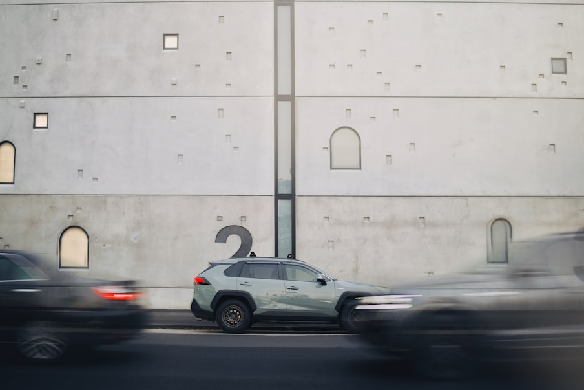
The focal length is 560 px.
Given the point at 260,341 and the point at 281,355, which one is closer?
the point at 281,355

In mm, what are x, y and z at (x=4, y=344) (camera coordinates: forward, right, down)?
(8106, -4174, 2164)

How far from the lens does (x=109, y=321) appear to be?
825cm

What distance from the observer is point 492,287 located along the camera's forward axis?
724 cm

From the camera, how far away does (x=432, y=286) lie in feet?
25.1

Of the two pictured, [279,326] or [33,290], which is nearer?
[33,290]

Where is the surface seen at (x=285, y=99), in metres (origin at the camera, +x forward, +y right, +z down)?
(20.23, -0.25, -3.45)

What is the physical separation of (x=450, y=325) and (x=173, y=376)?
3.66 m

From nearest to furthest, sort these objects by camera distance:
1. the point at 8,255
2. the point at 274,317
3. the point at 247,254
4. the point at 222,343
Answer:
1. the point at 8,255
2. the point at 222,343
3. the point at 274,317
4. the point at 247,254

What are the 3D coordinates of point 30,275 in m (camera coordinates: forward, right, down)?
(8.25, -3.86, 1.19)

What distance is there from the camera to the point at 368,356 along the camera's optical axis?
902 cm

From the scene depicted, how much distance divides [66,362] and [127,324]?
1001mm

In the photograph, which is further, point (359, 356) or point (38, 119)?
point (38, 119)

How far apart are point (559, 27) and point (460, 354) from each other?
1758 centimetres

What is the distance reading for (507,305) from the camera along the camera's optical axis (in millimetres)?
7068

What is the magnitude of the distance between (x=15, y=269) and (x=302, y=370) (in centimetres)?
448

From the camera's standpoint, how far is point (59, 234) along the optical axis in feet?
65.8

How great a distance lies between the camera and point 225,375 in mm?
7555

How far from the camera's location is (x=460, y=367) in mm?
7172

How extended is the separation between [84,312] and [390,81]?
15024 mm

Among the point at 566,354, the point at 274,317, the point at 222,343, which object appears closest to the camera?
the point at 566,354

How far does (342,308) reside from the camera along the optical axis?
12.6 m

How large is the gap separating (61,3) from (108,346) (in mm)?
15495
